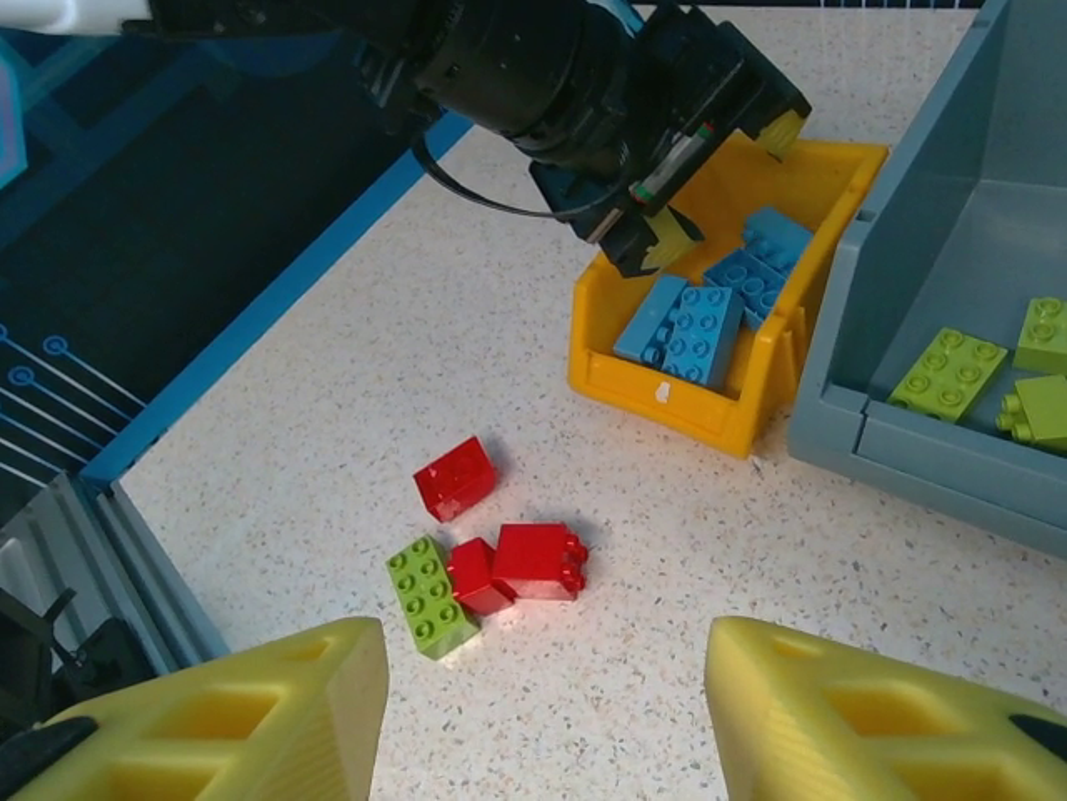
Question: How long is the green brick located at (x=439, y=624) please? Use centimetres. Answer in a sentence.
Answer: Measured along its longest side, the green brick located at (x=439, y=624) is about 6.5 centimetres.

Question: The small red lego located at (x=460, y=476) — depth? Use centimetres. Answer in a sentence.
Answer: Measured from the camera, the small red lego located at (x=460, y=476) is 40.3 centimetres away.

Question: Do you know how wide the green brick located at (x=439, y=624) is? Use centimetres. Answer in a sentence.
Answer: A gripper closing on the green brick located at (x=439, y=624) needs an opening of about 3.1 centimetres.

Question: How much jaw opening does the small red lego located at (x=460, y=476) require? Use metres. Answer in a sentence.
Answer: The real width of the small red lego located at (x=460, y=476) is roughly 0.048 metres.

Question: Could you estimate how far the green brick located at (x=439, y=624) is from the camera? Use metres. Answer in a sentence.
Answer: In this image, the depth of the green brick located at (x=439, y=624) is roughly 0.354 metres.

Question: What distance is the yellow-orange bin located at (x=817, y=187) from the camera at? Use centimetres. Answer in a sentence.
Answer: Measured from the camera, the yellow-orange bin located at (x=817, y=187) is 38.1 centimetres away.

